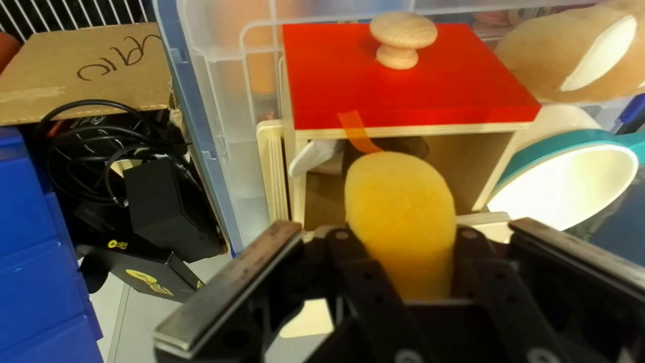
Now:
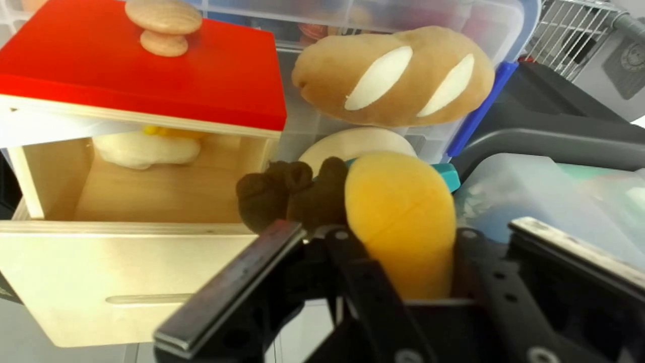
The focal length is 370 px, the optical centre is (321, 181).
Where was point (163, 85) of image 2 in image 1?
[425, 98]
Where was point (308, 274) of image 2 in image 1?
on the gripper
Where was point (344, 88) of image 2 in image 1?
[564, 69]
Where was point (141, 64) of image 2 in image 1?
[393, 80]
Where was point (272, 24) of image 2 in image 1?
[464, 16]
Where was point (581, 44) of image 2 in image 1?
out of view
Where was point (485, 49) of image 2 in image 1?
out of view
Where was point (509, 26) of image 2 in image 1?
out of view
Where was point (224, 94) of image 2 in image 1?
[480, 98]
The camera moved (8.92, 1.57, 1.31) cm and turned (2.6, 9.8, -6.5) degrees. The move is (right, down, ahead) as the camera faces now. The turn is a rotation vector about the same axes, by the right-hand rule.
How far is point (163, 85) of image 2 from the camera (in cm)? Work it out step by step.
Same point in image 1: (425, 98)
Lens distortion: small
Without the rotation = (425, 98) rotated by (-2.6, -9.8, 6.5) degrees = (366, 126)
Parallax in x = 366 - 163 = 203 px
Pixels from centre = 366 - 321 = 45 px
Depth = (focal length * move right - pixels from centre * move ahead) / parallax = (370 * 8.92 - 45 * 1.31) / 203 = (3300.4 - 58.95) / 203 = 3241.45 / 203 = 16.0 cm
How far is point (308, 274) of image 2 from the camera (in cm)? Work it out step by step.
Same point in image 1: it moves with the camera, so can't triangulate
Depth by eye ~ 11.4 cm
